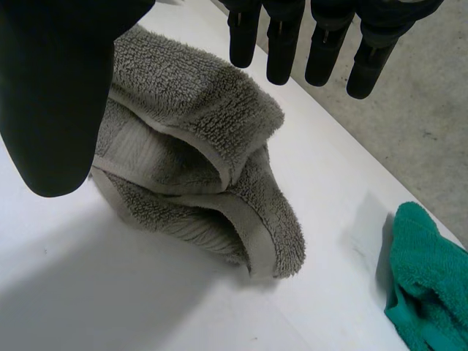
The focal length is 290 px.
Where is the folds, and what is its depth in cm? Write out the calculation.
Pixel: (183, 110)
Opposite edges: (173, 236), (243, 73)
Size in pixels = sqrt((243 - 173)^2 + (236 - 73)^2) = 177 px
Real size ≈ 11.6 cm
Distance = focal length * real size / size in pixels = 290 * 11.6 / 177 = 19.0 cm
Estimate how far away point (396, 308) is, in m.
0.273
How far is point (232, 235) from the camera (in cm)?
19.2
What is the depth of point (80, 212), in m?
0.174
